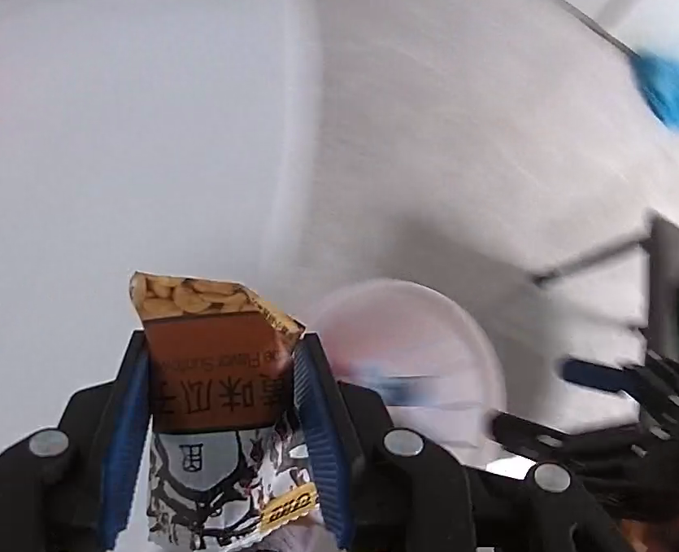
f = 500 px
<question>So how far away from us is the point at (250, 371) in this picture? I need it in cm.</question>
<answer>11 cm</answer>
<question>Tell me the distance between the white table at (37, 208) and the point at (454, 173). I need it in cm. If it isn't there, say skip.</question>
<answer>118 cm</answer>
